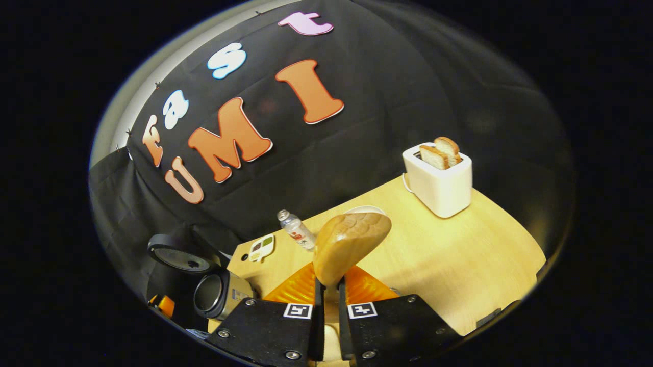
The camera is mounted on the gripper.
Estimate how far from the lens the point at column 383, row 234 is.
(1) 37 millimetres (2) 79 millimetres
Answer:
(2)
What's the depth of the point at column 445, row 136 in this frame?
(1) 77 millimetres (2) 551 millimetres (3) 148 millimetres (4) 286 millimetres
Answer:
(2)
what is distance of the point at column 262, row 275 to the camera
(1) 489 millimetres (2) 237 millimetres (3) 1010 millimetres (4) 2085 millimetres
Answer:
(1)
From where this photo was taken, how far away is the point at column 381, row 131?
(1) 116 millimetres (2) 254 millimetres (3) 556 millimetres (4) 1216 millimetres
Answer:
(3)
Camera-to-point at column 212, row 285 range?
(1) 302 millimetres (2) 538 millimetres
Answer:
(1)
Tell me how far into the scene the point at column 189, row 174 sits, measured from the camera.
(1) 314 millimetres (2) 1088 millimetres (3) 585 millimetres
Answer:
(3)
I want to know how far the point at column 256, row 134 is from the camera.
(1) 1047 millimetres (2) 545 millimetres (3) 2013 millimetres (4) 3871 millimetres
Answer:
(2)
If you measured straight from the point at column 381, row 131 to the point at column 256, row 134 with a ruler, what would you get?
(1) 968 millimetres (2) 4186 millimetres (3) 2013 millimetres (4) 466 millimetres
Answer:
(4)
